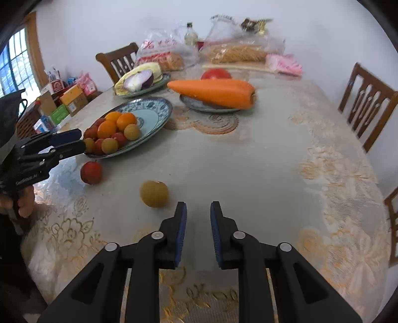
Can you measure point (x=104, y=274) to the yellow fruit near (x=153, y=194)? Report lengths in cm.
9.0 centimetres
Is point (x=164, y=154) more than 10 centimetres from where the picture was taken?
yes
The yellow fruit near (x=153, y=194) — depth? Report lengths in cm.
13.2 centimetres
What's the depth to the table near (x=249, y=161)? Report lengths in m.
0.171 metres
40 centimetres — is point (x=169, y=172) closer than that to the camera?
yes
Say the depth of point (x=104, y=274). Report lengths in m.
0.045 metres
